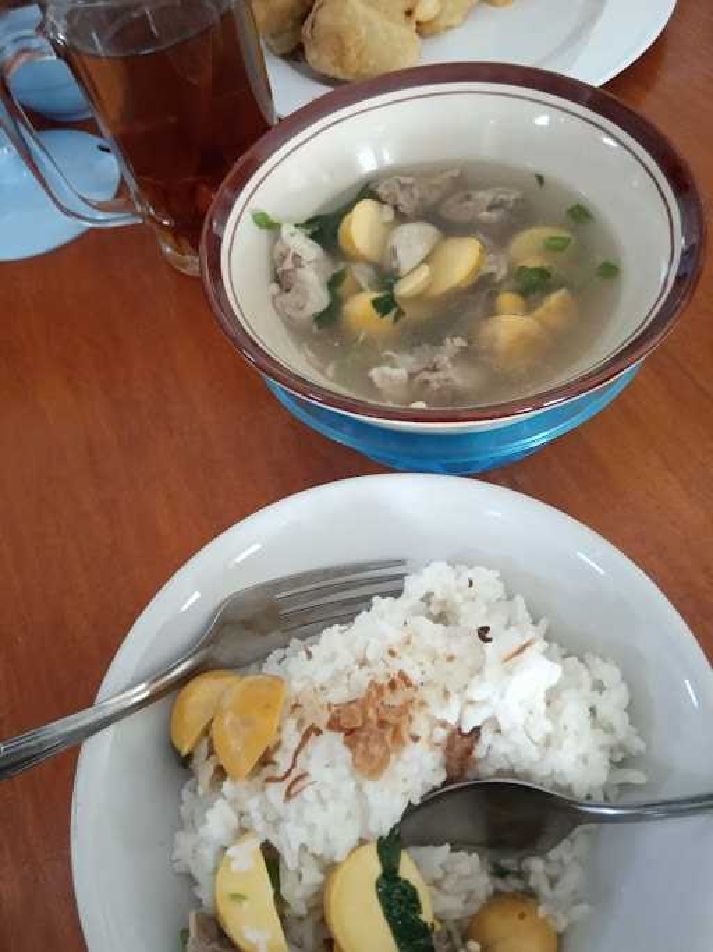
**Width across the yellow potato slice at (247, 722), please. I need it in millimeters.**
19 millimeters

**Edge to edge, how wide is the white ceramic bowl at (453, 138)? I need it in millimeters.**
176 millimeters

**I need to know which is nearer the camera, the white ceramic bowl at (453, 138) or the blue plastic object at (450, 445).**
the blue plastic object

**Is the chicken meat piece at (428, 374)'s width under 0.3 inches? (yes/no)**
no

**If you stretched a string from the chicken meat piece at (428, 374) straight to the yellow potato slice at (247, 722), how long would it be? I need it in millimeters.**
141 millimeters

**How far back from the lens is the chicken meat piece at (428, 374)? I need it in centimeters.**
48 centimeters

